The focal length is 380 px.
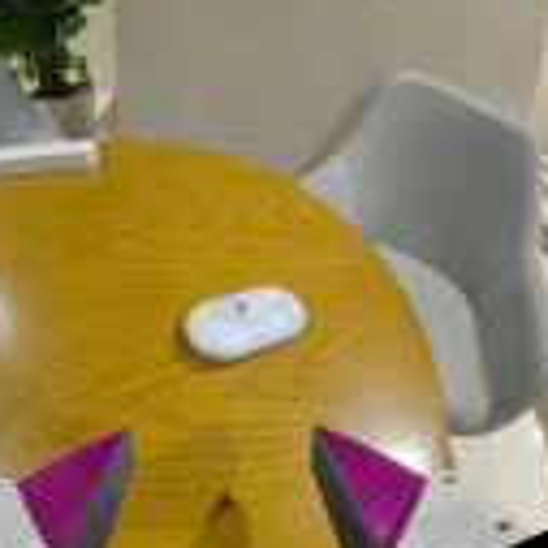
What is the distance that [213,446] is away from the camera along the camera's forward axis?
0.249 m

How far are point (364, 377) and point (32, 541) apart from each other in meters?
0.289

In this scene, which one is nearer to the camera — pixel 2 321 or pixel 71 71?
pixel 2 321

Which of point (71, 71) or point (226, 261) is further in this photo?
point (71, 71)

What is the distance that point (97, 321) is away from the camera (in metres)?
0.311

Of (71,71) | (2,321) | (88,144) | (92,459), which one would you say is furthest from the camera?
(71,71)

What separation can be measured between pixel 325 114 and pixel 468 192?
1.492ft

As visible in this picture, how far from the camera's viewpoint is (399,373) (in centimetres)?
32.1

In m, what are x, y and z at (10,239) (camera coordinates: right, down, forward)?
(-0.313, -0.046, 0.373)

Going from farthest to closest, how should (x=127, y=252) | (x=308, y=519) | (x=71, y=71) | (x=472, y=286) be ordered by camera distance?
1. (x=71, y=71)
2. (x=472, y=286)
3. (x=127, y=252)
4. (x=308, y=519)

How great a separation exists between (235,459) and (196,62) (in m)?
0.916

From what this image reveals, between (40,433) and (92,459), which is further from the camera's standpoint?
(40,433)

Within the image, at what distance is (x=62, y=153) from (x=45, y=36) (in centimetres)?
94.9

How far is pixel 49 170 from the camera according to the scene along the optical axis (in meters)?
0.488

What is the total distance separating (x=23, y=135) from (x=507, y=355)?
1.414m

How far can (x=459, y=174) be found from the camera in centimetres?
89.0

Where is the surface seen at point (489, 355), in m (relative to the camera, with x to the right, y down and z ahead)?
(0.499, 0.176, 0.744)

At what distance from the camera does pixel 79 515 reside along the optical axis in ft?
0.259

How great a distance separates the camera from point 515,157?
31.99 inches

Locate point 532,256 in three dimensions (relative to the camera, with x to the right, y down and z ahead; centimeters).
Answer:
(67.3, -5.3, 79.8)

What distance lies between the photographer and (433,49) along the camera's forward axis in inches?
35.90

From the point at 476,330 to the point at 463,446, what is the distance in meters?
0.601

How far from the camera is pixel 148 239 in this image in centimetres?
40.3
